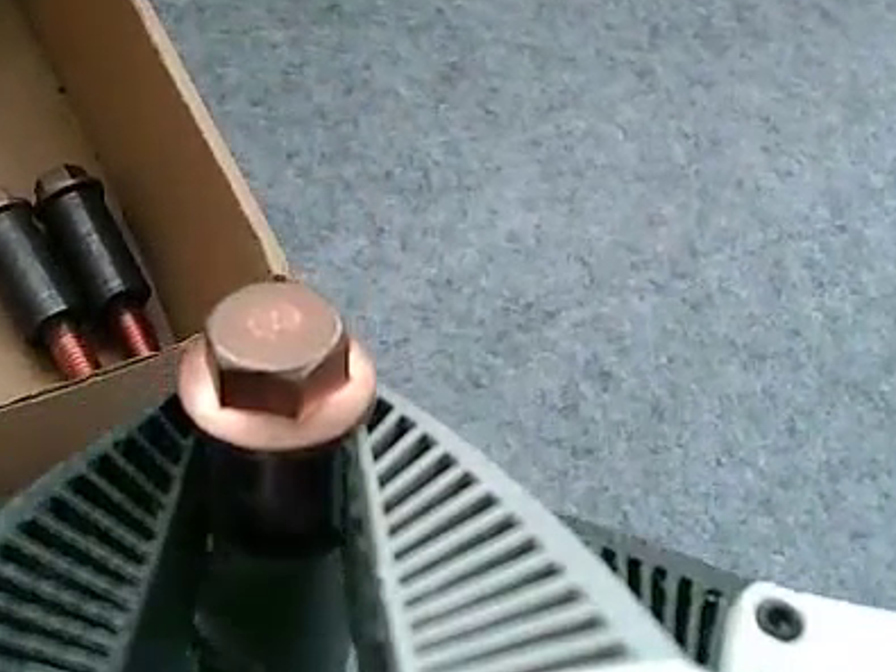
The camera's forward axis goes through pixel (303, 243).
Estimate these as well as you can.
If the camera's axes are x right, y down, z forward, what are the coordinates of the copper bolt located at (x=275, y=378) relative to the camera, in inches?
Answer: (-0.1, 0.6, 4.2)
